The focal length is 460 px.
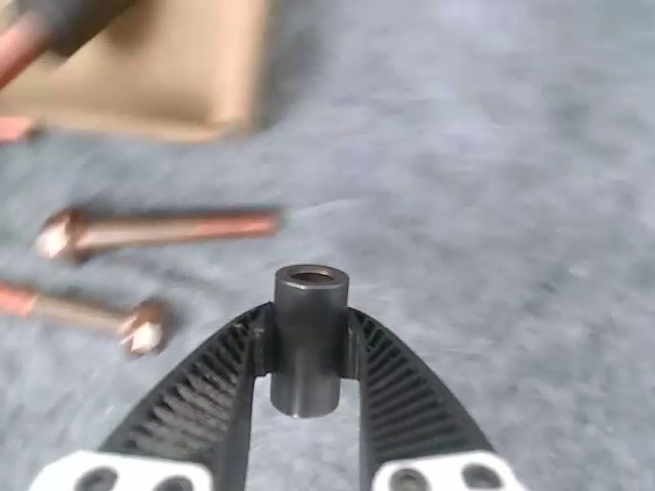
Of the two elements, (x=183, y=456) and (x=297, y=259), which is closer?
(x=183, y=456)

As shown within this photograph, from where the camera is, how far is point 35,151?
163 millimetres

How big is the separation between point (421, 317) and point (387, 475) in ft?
0.318

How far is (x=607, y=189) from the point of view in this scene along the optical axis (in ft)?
0.541

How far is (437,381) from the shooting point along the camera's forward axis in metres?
0.097

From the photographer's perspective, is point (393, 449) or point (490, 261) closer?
point (393, 449)

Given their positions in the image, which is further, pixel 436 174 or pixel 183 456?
pixel 436 174

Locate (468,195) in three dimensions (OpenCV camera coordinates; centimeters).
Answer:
(4.7, -1.8, 16.5)

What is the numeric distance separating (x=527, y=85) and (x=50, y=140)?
6.62 inches

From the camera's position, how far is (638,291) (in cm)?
16.7

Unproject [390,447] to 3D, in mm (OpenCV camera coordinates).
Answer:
(9, 35, 81)

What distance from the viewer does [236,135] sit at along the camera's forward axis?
0.162 meters

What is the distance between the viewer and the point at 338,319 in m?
0.116

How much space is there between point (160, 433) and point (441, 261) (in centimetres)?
11.3

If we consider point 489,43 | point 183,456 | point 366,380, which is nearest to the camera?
point 183,456

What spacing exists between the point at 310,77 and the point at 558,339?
0.129 m

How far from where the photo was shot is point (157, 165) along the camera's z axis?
0.163 m

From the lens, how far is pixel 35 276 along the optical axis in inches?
6.52

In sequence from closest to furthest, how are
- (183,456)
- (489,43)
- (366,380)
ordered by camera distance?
(183,456)
(366,380)
(489,43)

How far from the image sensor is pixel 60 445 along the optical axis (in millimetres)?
170

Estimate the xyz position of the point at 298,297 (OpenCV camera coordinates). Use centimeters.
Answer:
(-1.0, 1.2, 11.2)

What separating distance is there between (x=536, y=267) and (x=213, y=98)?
0.129 metres

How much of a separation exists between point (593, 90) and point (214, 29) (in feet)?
0.437
